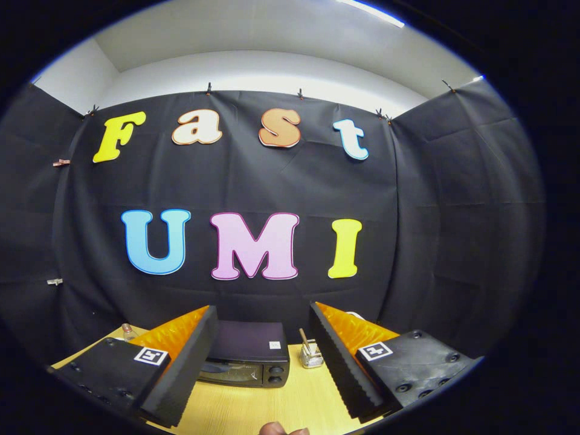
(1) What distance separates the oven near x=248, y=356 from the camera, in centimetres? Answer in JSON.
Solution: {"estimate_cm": 35.9}
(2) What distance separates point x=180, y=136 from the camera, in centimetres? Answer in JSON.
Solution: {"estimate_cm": 72.5}
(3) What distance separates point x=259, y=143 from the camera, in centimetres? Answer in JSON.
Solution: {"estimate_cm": 81.3}
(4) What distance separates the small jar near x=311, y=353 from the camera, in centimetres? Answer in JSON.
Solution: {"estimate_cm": 52.5}
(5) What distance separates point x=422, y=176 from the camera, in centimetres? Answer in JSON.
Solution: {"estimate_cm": 90.2}
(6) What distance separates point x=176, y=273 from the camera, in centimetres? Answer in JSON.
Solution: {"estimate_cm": 70.7}
